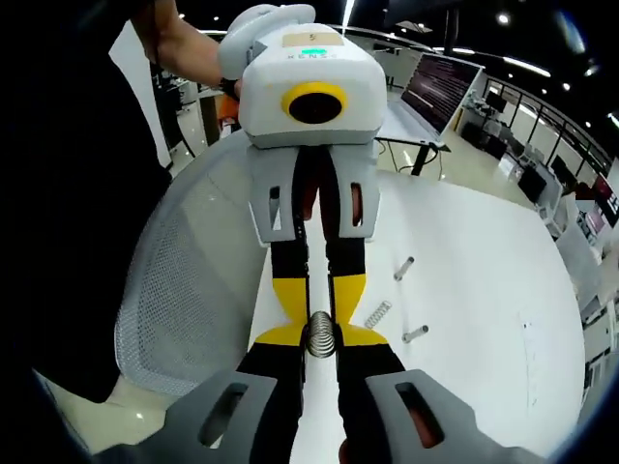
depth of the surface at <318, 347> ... 10.3 cm
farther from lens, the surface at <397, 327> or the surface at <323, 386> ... The surface at <397, 327>
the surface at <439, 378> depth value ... 21.9 cm
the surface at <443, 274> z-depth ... 34.4 cm
